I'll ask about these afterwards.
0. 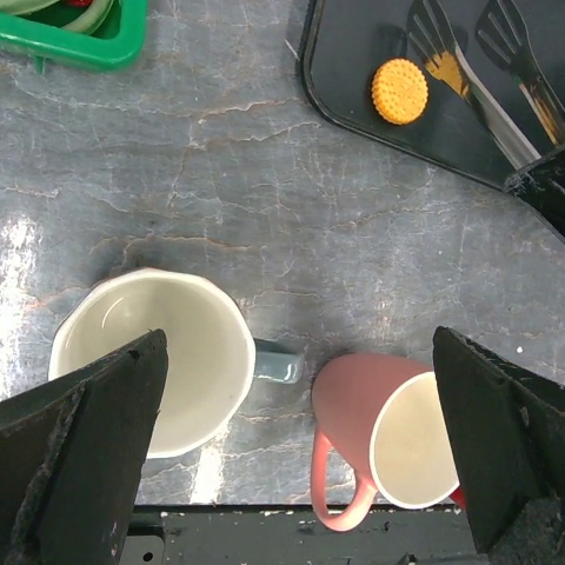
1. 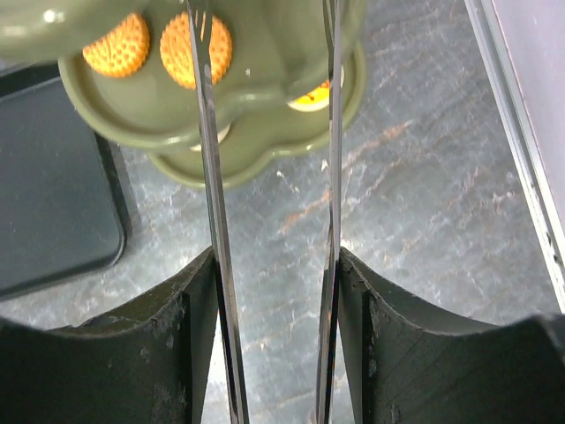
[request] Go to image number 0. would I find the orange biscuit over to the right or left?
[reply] Right
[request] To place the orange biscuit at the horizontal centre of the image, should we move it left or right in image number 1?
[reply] Right
